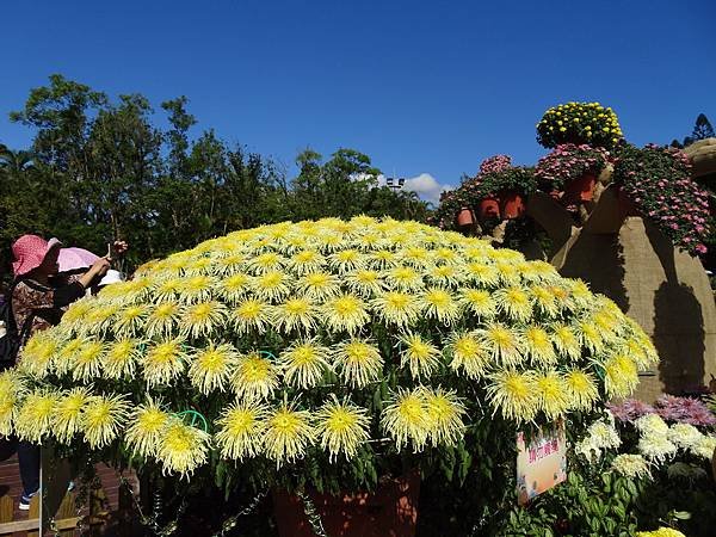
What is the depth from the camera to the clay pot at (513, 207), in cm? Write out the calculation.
Opposite edges: (513, 191), (513, 219)
Real size parallel to the image plane ≈ 26.2 cm
Size in the image = 219 − 191 = 28 px
Focal length ≈ 550 px
Distance = focal length × real size ÷ size in the image = 550 × 26.2 ÷ 28 = 514.6 cm
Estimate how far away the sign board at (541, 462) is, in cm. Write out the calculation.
Opposite edges: (562, 420), (519, 503)
Real size parallel to the image plane ≈ 34.3 cm
Size in the image = √((562 − 519)² + (503 − 420)²) = 93 px
Distance = focal length × real size ÷ size in the image = 550 × 34.3 ÷ 93 = 202.8 cm
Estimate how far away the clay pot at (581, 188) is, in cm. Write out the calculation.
Opposite edges: (563, 189), (596, 189)
Real size parallel to the image plane ≈ 29.6 cm
Size in the image = 596 − 563 = 33 px
Distance = focal length × real size ÷ size in the image = 550 × 29.6 ÷ 33 = 493.3 cm
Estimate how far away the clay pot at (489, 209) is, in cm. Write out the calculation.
Opposite edges: (489, 197), (490, 219)
Real size parallel to the image plane ≈ 21.1 cm
Size in the image = √((490 − 489)² + (219 − 197)²) = 22 px
Distance = focal length × real size ÷ size in the image = 550 × 21.1 ÷ 22 = 527.5 cm
